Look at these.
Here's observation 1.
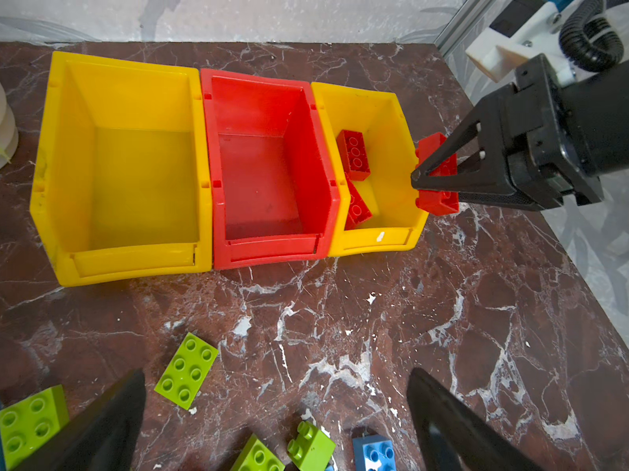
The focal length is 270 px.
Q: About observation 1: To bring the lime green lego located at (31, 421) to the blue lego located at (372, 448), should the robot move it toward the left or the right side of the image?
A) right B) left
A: A) right
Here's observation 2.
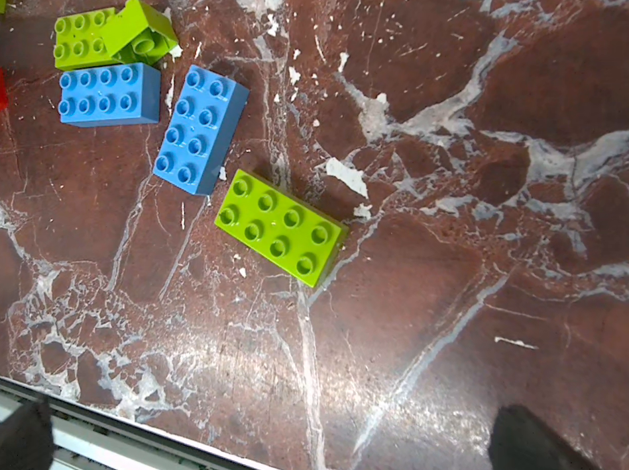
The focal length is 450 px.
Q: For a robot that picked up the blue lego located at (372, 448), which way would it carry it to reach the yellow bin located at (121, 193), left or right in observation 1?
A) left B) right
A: A) left
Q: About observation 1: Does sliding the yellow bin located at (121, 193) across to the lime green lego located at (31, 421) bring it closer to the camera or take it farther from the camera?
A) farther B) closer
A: B) closer
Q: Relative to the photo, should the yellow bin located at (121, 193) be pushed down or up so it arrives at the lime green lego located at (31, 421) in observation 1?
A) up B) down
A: B) down
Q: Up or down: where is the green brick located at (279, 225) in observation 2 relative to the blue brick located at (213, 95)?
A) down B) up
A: A) down
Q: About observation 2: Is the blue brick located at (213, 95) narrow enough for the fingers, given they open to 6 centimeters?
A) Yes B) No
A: A) Yes
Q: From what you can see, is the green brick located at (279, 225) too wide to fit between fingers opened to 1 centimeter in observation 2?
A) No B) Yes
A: B) Yes
